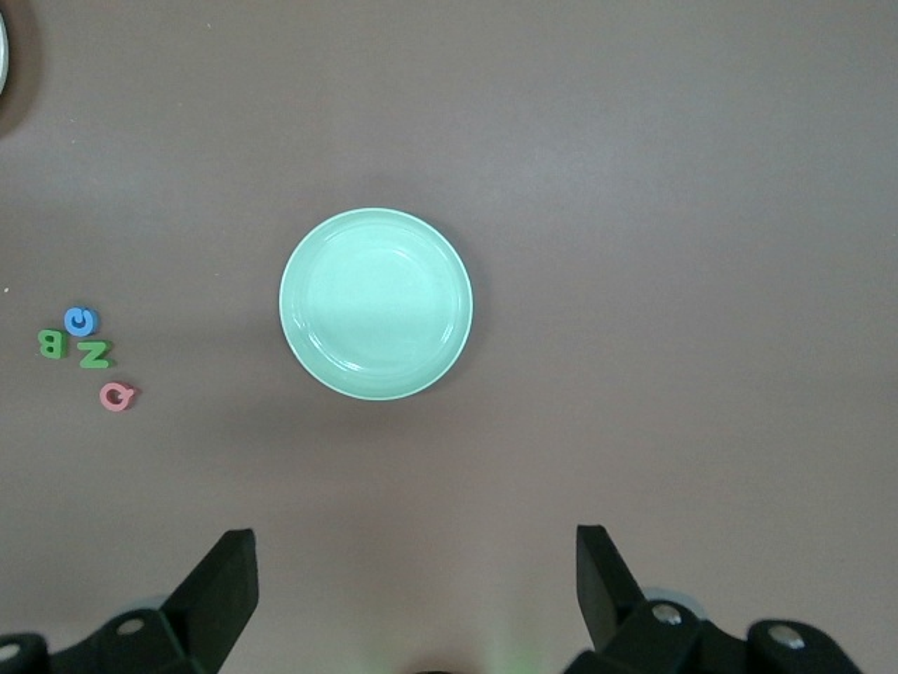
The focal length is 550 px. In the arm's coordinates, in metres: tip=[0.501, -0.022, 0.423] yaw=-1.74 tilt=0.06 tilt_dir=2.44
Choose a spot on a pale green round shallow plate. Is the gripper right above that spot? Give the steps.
Pale green round shallow plate: pixel (375, 287)
Where the gripper would land: (450, 328)
Error right in the image ≈ -0.079 m
Error up in the image ≈ 0.044 m
Image right, in the arm's axes = (cos(yaw), sin(yaw)) = (cos(-1.74), sin(-1.74)) = (-0.168, -0.986)
Image up, in the arm's axes = (-sin(yaw), cos(yaw)) = (0.986, -0.168)
Move = error right × image right + error up × image up = -0.079 × (-0.168, -0.986) + 0.044 × (0.986, -0.168) = (0.057, 0.071) m
Target = tip + move = (0.501, -0.022) + (0.057, 0.071) = (0.558, 0.049) m
Length of the move = √(0.057² + 0.071²) = 0.091 m
Lined up (within 0.02 m)? 0.091 ≥ 0.02, so no
